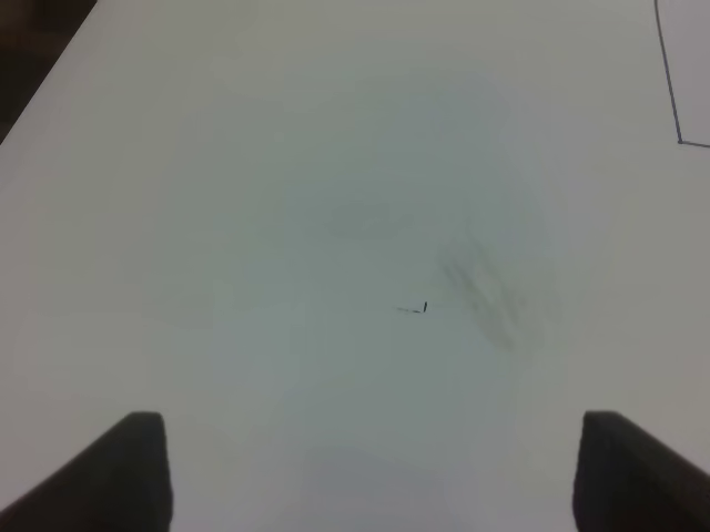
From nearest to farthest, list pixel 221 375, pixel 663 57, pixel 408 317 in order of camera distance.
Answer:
pixel 221 375, pixel 408 317, pixel 663 57

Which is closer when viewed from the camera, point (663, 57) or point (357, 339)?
point (357, 339)

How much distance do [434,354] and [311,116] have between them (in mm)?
206

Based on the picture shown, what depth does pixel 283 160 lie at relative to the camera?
0.472 metres

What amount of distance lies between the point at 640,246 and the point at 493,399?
0.154 meters

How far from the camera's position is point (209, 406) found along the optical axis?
0.370 meters

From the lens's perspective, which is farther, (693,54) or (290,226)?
(693,54)

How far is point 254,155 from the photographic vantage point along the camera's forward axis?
0.473m

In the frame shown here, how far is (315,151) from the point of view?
1.568ft

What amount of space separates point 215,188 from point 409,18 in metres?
0.237

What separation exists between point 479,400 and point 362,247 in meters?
0.122

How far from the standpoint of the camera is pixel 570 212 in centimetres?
45.8

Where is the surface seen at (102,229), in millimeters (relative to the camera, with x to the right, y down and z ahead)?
(-159, -21, 432)

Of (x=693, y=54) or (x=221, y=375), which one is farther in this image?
(x=693, y=54)

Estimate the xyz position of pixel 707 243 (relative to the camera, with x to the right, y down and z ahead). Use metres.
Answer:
(0.233, -0.013, 0.449)

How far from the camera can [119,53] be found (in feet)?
1.721

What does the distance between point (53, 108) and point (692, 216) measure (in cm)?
45.3

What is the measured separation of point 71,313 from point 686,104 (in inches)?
18.27

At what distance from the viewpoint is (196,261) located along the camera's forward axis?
422mm

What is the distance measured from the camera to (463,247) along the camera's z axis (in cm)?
43.7

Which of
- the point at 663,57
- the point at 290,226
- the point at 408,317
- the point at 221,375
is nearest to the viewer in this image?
the point at 221,375

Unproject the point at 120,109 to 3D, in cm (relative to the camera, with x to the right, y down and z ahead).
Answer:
(-16.8, -11.1, 49.2)

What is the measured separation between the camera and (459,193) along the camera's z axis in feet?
1.518
